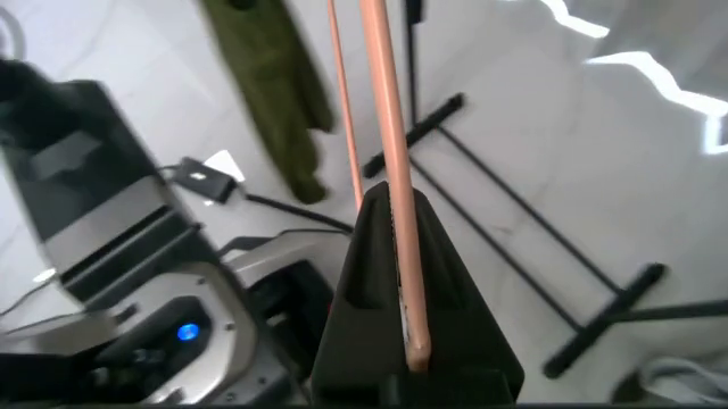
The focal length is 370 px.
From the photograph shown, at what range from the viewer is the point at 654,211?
1006 millimetres

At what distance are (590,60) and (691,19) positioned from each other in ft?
0.851

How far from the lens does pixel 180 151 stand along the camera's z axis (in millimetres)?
1303

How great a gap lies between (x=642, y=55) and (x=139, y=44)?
1.853 metres

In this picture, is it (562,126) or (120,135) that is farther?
(562,126)

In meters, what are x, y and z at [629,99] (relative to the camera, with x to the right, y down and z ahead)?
(0.828, -0.329, 1.130)

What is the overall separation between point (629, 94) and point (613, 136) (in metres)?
0.164

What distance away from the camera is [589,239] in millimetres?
1004

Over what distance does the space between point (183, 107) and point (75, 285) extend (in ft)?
3.688

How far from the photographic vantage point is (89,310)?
0.409 m

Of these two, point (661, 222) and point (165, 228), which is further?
point (661, 222)

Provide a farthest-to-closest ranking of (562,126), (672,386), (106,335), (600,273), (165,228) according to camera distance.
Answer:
(562,126)
(600,273)
(672,386)
(165,228)
(106,335)

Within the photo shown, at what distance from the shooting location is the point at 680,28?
3.285 feet

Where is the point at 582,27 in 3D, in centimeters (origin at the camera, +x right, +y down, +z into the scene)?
(74.2, -59.9, 122.8)

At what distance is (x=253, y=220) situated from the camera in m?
1.172

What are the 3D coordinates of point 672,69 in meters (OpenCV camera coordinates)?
(0.922, -0.403, 1.083)

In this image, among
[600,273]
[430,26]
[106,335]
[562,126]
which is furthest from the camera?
[430,26]

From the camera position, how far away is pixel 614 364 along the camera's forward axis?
0.894m

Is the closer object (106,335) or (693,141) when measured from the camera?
(106,335)

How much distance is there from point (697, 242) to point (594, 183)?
0.941 feet

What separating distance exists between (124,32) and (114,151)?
4.804ft

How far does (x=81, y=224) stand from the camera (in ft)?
1.391

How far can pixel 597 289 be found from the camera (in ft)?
3.138
